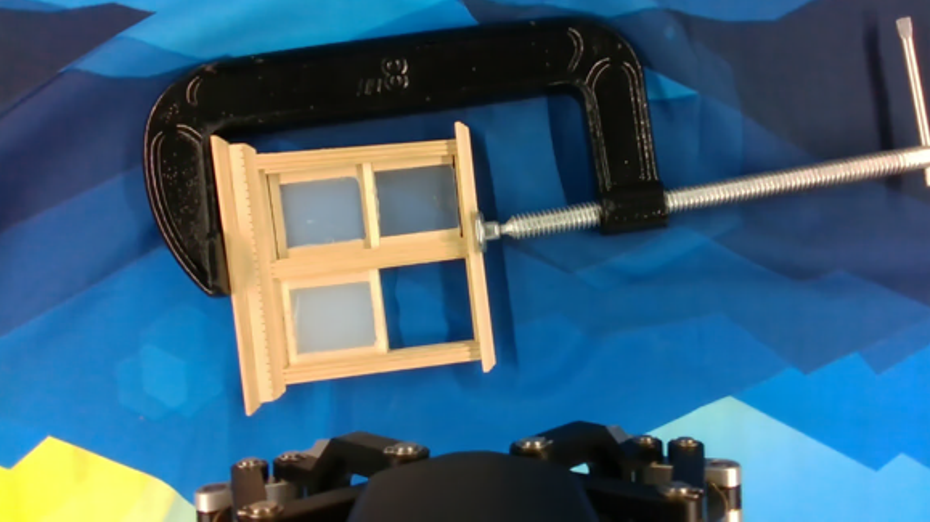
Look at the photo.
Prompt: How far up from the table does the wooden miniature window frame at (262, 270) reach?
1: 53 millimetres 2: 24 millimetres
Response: 2

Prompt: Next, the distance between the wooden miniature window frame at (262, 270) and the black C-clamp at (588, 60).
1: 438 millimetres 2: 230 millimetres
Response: 2

